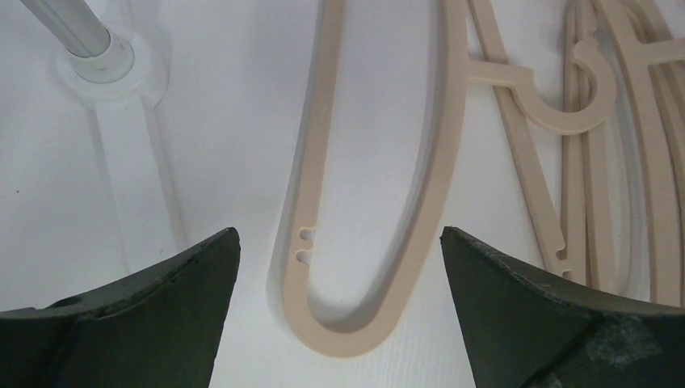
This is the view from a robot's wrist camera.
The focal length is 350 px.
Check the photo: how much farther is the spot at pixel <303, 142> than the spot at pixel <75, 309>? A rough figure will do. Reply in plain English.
Behind the spot at pixel <75, 309>, at a greater camera distance, sits the spot at pixel <303, 142>, by 190 mm.
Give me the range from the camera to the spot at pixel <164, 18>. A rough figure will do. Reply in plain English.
The distance from the camera to the spot at pixel <164, 18> is 266 mm.
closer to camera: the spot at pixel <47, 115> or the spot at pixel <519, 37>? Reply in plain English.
For the spot at pixel <47, 115> versus the spot at pixel <519, 37>, closer to the camera is the spot at pixel <47, 115>.
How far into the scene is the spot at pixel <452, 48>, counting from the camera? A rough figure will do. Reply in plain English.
The estimated depth of the spot at pixel <452, 48> from the camera is 271 mm.
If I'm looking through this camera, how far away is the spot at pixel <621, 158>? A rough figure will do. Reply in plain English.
The z-distance from the camera to the spot at pixel <621, 158> is 280 mm.
